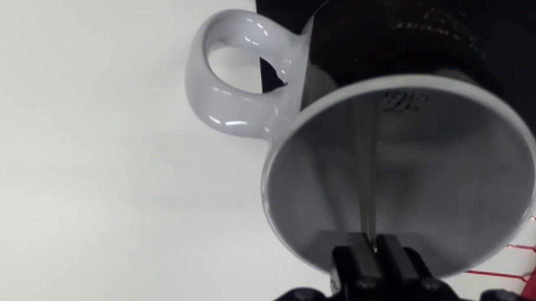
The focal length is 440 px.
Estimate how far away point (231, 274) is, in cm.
33.0
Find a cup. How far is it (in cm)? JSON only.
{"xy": [392, 87], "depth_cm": 12.1}
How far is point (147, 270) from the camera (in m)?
0.334
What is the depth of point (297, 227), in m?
0.173
